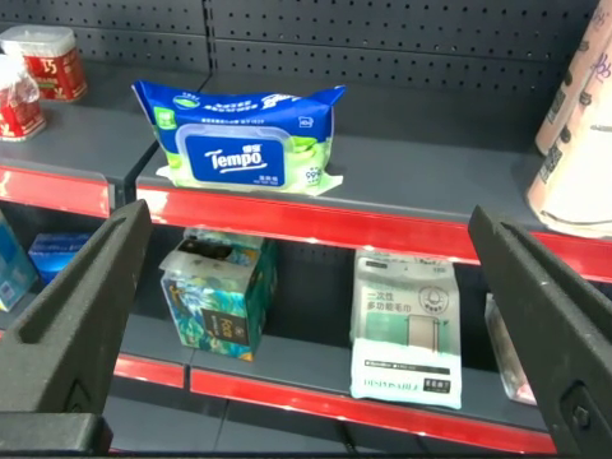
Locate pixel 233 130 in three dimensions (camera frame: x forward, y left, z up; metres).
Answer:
(0.378, 0.065, 0.088)

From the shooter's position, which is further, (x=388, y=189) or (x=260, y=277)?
(x=260, y=277)

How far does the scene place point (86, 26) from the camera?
628 millimetres

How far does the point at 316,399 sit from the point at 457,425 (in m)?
0.223

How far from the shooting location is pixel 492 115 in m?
0.575

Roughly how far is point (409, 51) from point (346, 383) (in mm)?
513

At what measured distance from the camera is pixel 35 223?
78.9cm

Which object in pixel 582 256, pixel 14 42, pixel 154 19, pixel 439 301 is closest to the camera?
pixel 582 256

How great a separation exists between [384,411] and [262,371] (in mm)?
205

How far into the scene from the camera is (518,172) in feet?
1.589

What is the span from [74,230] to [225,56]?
1.460 feet

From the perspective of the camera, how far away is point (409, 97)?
1.986 ft

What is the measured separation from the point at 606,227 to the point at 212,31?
0.542 m

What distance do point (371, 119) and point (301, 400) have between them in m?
0.450

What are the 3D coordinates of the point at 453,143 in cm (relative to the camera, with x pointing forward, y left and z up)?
(52.1, -17.7, 10.3)

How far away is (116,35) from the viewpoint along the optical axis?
63.1 cm

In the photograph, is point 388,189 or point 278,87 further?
point 278,87

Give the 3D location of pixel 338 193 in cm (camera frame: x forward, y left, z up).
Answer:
(43.6, -3.3, 3.7)

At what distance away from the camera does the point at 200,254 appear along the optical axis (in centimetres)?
62.8

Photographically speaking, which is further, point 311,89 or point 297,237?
point 311,89

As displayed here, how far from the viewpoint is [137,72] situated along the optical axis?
0.642 meters

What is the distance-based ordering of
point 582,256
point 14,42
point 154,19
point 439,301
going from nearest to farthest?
point 582,256
point 14,42
point 154,19
point 439,301

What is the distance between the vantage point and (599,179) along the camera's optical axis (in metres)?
0.369
